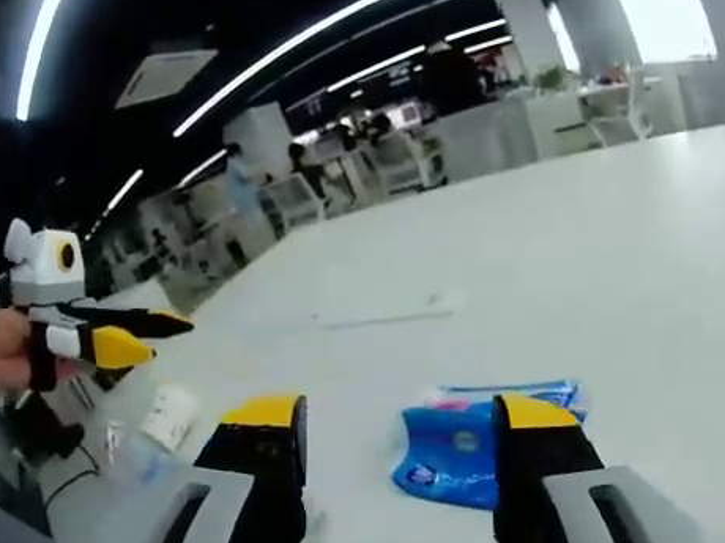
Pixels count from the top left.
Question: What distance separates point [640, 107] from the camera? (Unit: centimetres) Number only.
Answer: 163.9

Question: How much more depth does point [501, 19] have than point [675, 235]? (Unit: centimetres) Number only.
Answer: 363.9

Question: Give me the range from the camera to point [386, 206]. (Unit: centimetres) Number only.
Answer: 99.6

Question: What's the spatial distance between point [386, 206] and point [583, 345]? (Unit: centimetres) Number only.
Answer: 80.4

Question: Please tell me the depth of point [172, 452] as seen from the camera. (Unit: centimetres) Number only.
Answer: 33.8

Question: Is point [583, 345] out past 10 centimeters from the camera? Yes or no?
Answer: yes

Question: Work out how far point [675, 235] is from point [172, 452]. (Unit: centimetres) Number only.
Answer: 70.5

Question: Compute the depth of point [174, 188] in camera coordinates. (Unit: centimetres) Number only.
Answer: 466.5

